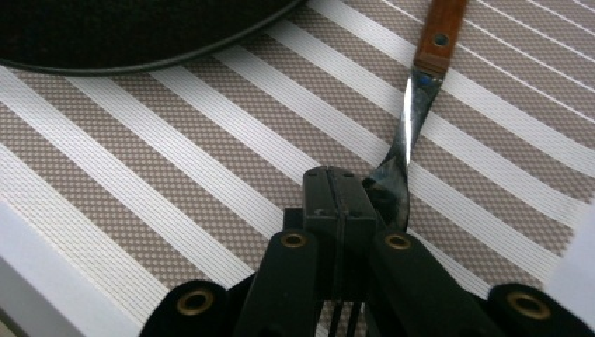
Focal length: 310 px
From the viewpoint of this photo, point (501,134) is 0.122 metres away.
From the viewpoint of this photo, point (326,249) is 0.074 metres away.
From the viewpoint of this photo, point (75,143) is 0.120 metres away.
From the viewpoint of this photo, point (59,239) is 0.110 metres away.
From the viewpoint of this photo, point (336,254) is 0.075 metres away.
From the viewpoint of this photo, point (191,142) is 0.120 metres away.
